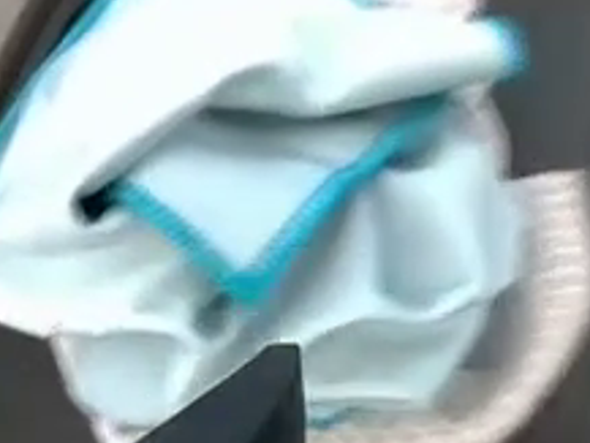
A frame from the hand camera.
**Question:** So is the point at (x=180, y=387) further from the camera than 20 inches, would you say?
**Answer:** no

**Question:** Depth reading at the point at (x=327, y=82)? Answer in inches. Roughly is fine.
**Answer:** 9 inches

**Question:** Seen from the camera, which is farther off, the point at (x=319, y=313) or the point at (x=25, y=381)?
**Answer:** the point at (x=25, y=381)

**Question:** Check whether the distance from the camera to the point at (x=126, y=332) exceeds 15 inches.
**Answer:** no

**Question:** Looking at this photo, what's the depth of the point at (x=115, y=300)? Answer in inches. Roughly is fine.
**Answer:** 8 inches

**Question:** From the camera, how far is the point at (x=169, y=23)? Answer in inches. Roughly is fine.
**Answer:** 10 inches

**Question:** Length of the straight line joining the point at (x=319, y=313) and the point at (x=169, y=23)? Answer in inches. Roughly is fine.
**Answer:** 4 inches

